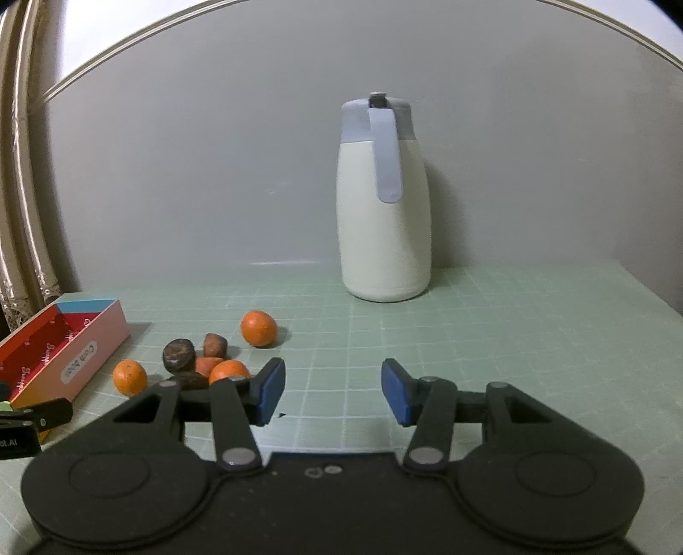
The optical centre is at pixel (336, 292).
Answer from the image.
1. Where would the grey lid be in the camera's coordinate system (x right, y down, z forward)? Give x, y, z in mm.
24, -211, 338
